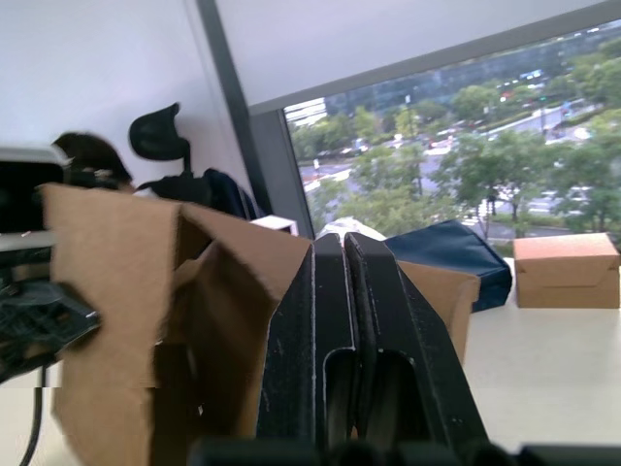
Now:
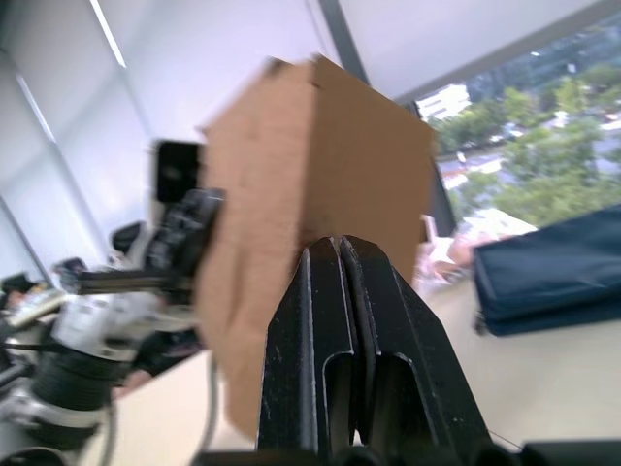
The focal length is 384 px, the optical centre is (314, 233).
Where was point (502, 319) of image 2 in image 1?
hidden
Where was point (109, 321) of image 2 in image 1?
out of view
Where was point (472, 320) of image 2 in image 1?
hidden
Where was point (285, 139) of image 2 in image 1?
moved
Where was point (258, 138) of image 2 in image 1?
moved
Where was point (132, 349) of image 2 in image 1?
out of view
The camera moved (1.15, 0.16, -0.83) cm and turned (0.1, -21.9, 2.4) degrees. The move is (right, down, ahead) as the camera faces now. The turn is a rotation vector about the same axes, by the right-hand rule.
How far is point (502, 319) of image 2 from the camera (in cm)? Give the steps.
Match in image 1: hidden, so can't triangulate
Depth ≈ 42.5 cm
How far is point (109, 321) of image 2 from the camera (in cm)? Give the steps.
Match in image 1: out of view, so can't triangulate
Depth ≈ 26.7 cm
